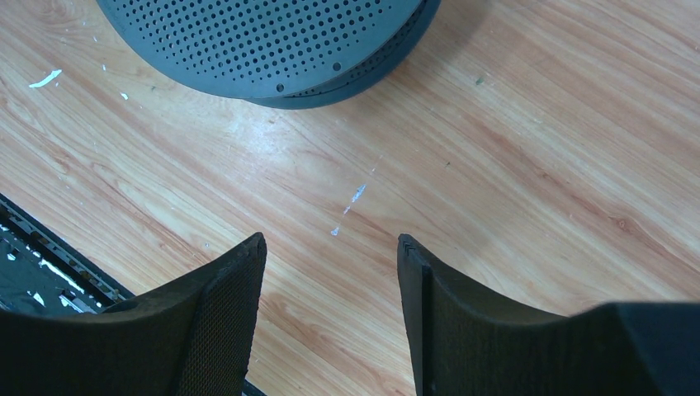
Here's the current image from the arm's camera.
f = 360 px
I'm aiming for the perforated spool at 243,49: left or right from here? Left
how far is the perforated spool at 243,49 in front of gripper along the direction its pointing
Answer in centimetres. About 8.7 cm
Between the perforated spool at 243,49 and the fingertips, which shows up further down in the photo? The fingertips
